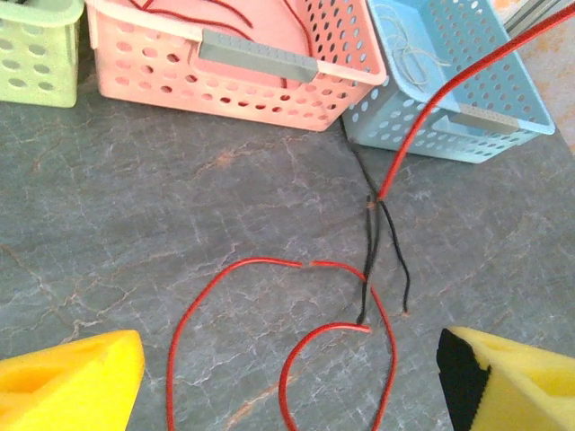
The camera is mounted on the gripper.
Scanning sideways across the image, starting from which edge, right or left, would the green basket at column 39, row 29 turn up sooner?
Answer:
left
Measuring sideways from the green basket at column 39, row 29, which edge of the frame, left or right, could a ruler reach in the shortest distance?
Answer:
left
